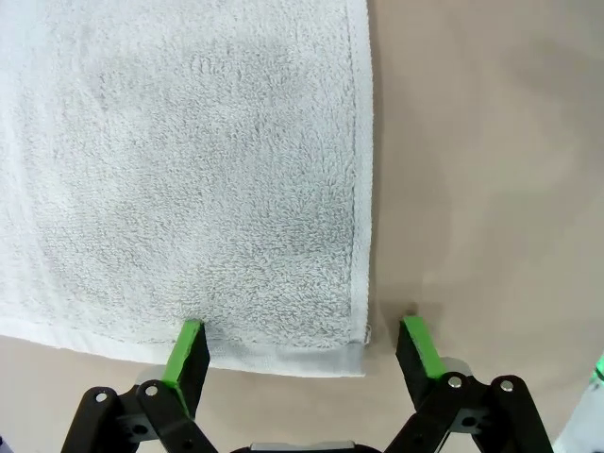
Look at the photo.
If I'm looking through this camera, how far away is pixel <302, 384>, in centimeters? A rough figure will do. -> Roughly 16 cm from the viewpoint.
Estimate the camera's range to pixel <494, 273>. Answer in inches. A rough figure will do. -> About 5 in from the camera.
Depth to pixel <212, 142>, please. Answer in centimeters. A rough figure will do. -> Maybe 12 cm.
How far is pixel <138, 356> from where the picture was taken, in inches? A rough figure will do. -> Depth: 6 in.
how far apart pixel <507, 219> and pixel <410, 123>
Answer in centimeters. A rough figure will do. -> That's roughly 6 cm.
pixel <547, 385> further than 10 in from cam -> no
